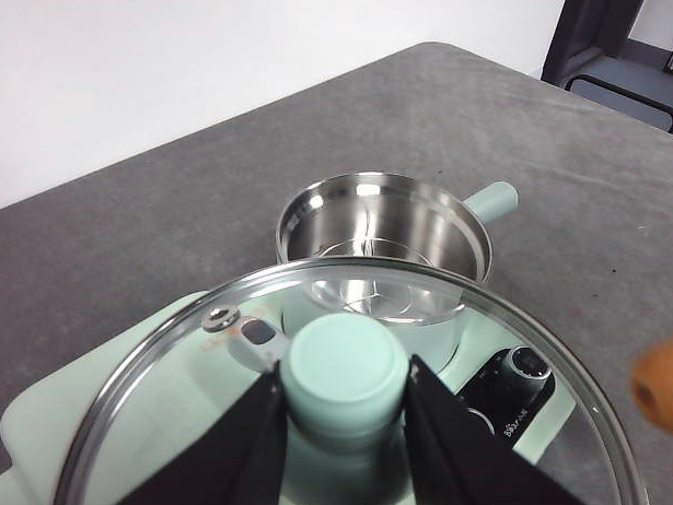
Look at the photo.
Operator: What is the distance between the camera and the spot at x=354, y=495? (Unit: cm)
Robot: 10.9 centimetres
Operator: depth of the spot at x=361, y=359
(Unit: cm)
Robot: 10.9 centimetres
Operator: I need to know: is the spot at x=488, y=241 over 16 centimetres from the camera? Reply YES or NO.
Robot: YES
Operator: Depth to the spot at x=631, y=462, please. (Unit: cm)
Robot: 13.2 centimetres
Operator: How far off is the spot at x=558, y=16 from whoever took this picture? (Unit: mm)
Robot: 1346 millimetres
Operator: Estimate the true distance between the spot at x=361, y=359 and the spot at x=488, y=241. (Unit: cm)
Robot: 26.9 centimetres
